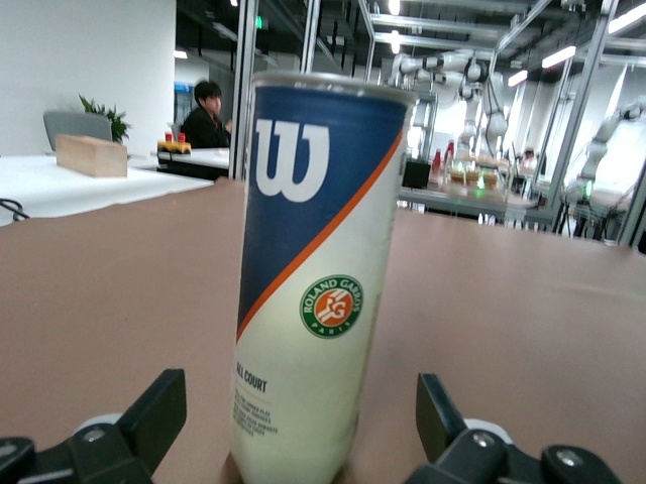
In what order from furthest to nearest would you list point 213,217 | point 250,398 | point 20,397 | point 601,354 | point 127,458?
point 213,217, point 601,354, point 20,397, point 250,398, point 127,458

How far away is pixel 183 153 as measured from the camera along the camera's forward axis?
194.0 centimetres

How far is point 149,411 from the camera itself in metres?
0.120

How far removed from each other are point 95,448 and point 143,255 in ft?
1.544

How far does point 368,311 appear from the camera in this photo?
0.181m

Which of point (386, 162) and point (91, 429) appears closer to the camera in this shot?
point (91, 429)

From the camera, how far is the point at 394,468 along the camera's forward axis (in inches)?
9.30

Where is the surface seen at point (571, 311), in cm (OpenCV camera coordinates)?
(33.7, 8.9, 53.3)

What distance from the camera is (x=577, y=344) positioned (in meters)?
0.433

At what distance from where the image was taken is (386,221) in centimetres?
17.1

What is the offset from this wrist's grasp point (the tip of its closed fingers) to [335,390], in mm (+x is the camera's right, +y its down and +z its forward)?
(15, 6, 19)

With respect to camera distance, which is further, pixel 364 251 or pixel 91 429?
pixel 364 251

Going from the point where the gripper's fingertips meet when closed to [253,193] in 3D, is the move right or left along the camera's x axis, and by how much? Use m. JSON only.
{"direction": "left", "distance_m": 0.020}

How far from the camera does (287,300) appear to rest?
16.7 centimetres

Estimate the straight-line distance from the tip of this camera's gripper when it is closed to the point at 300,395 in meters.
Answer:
0.016

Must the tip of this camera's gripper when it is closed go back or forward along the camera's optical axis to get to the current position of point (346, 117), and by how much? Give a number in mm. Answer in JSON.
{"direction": "back", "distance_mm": 20}

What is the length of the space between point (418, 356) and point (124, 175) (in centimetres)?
107.5

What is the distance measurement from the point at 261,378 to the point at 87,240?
0.493m

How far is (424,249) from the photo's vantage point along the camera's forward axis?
752 mm

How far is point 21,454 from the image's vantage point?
0.312 ft

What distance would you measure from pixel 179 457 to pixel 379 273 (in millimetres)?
160

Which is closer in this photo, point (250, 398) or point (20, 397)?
point (250, 398)

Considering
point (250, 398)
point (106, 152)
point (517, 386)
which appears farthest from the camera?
point (106, 152)

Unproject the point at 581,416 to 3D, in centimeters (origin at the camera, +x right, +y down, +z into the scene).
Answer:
(20.4, 13.6, 30.9)

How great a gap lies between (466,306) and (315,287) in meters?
0.388

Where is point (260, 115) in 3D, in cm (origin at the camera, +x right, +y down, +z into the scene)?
(-2.6, -5.2, 15.5)

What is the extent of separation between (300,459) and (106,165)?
1.137 meters
